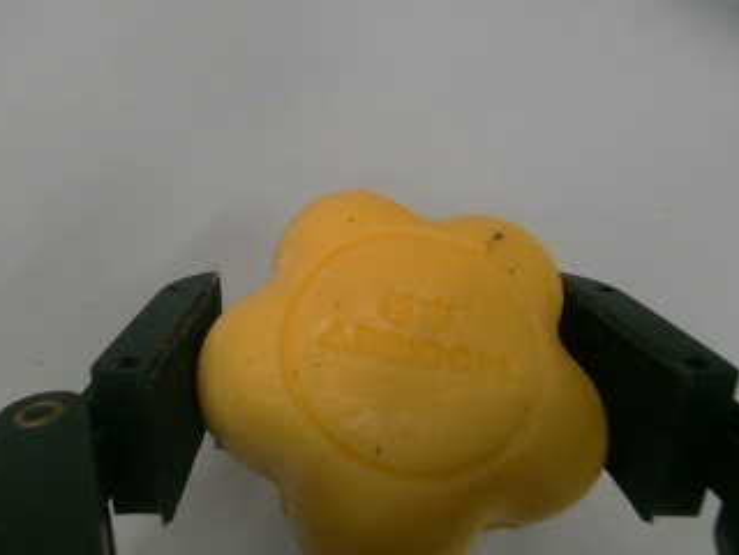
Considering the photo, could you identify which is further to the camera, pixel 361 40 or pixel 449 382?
pixel 361 40

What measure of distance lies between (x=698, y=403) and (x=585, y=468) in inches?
0.66

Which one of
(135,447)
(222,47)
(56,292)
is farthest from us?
(222,47)

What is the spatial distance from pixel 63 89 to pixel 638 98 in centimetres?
16.7

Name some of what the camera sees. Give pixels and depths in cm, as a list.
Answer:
- yellow flower-shaped soap bar (407,382): 6.5 cm

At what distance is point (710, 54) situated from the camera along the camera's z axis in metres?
0.158

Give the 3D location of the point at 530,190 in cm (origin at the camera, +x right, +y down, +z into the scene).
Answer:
(4.4, -2.4, 14.2)

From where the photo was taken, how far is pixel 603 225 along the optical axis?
141mm

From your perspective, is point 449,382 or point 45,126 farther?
point 45,126

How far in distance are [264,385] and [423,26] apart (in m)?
0.127

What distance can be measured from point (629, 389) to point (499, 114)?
95mm

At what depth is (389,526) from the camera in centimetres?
6.2

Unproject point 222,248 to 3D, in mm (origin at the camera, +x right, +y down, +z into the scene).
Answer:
(-39, -8, 130)

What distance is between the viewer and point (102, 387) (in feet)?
0.206

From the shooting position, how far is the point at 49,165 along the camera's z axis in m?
0.131

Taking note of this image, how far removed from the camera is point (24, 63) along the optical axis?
138mm

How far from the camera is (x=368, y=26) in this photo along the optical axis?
15.0cm

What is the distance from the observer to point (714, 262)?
14.2 centimetres
